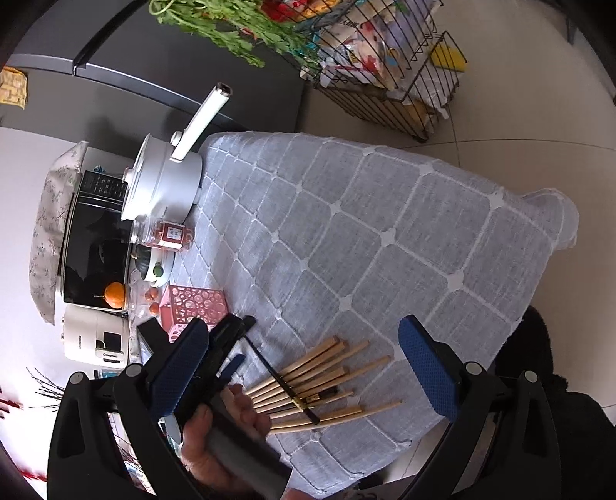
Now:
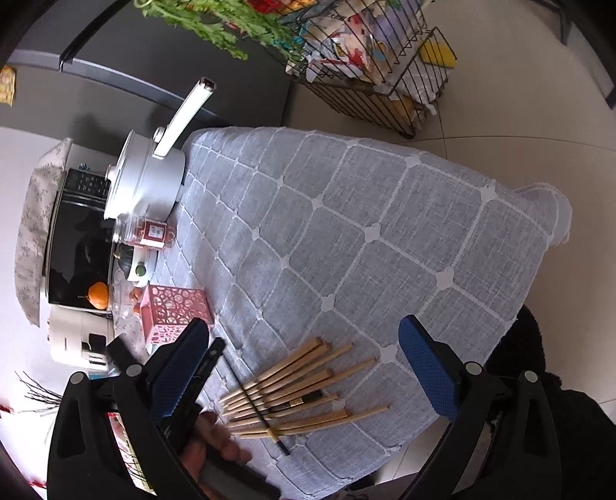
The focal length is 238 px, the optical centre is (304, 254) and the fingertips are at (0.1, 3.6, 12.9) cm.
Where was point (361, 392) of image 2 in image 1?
[375, 389]
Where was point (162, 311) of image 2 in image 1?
[182, 310]
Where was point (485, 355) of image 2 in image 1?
[492, 354]
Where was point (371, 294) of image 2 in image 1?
[387, 295]
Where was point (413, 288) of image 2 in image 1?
[426, 290]
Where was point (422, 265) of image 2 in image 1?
[435, 268]
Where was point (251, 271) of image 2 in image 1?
[270, 273]
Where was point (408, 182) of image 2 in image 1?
[422, 189]
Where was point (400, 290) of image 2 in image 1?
[414, 292]
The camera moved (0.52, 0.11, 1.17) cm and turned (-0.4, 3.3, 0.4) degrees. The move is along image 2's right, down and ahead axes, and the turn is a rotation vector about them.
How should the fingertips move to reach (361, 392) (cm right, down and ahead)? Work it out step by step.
In image 1: (375, 389)
Lens distortion: too large to triangulate
Depth by eye: about 16.8 cm
Right of the camera: about 4.8 cm
Down from the camera: about 11.5 cm
Offset = (right, down, depth) - fingertips = (4.8, 11.5, 16.8) - (0.1, 3.6, 12.9) = (4.7, 7.9, 3.9) cm
Between the fingers? no
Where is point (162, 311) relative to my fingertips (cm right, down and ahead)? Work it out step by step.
In image 1: (182, 310)
Lens distortion: too large to triangulate
Depth by eye: about 27.8 cm
Right of the camera: about -19.5 cm
Down from the camera: about 7.8 cm
Offset = (right, down, depth) - fingertips = (-19.5, 7.8, 27.8) - (0.1, 3.6, 12.9) = (-19.6, 4.2, 14.9) cm
Between the fingers? no
